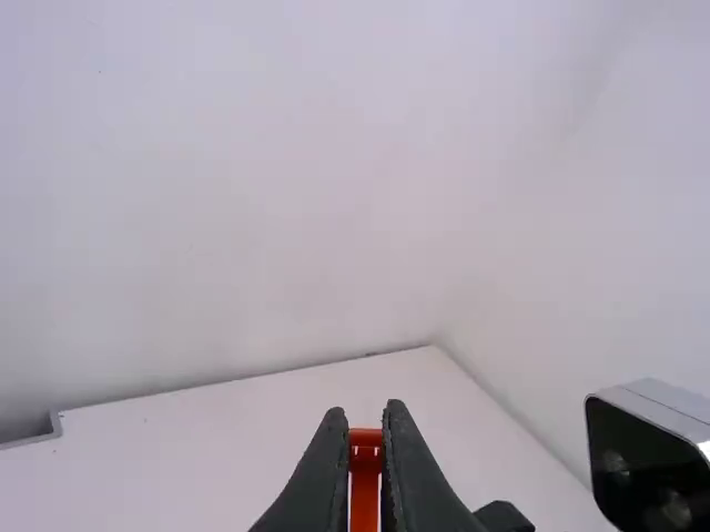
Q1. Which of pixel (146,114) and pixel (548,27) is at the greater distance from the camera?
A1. pixel (548,27)

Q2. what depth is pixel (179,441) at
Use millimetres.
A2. 484

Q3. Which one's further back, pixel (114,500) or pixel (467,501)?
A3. pixel (467,501)

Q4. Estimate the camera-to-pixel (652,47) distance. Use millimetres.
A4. 777

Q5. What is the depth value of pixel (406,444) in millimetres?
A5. 72

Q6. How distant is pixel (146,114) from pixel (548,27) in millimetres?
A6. 595

